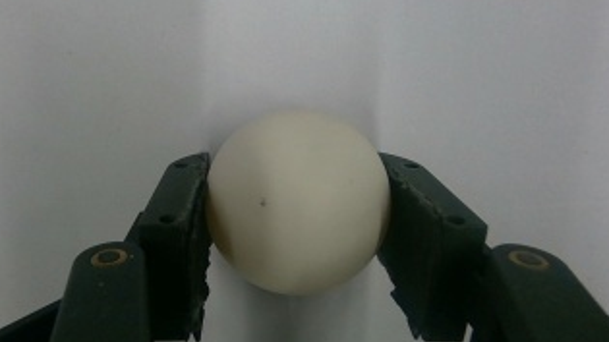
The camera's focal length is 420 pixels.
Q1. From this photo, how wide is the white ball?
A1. approximately 3.4 centimetres

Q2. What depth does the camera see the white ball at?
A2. approximately 7.0 centimetres

